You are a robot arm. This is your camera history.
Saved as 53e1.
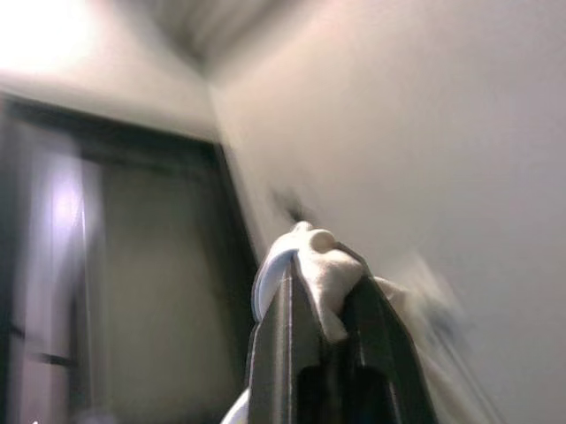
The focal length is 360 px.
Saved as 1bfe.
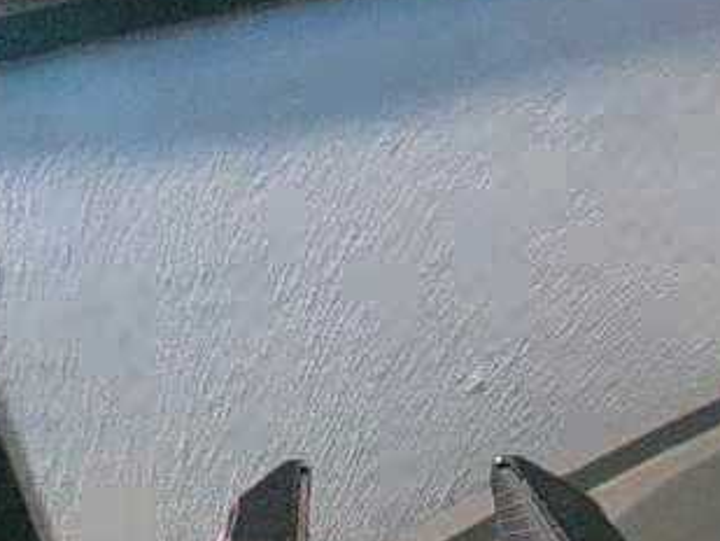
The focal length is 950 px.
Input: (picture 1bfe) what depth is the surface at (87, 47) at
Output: The distance between the lens and the surface at (87, 47) is 34.0 centimeters.
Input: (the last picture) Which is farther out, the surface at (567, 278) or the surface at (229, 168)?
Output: When the surface at (567, 278) and the surface at (229, 168) are compared by camera distance, the farther is the surface at (567, 278).
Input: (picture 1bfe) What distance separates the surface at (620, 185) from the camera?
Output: Relative to the camera, the surface at (620, 185) sits at a depth of 44.7 centimeters.
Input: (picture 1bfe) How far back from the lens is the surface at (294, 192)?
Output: The depth of the surface at (294, 192) is 39.1 centimeters.
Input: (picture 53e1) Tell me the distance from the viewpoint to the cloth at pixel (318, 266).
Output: Relative to the camera, the cloth at pixel (318, 266) sits at a depth of 8.4 centimeters.
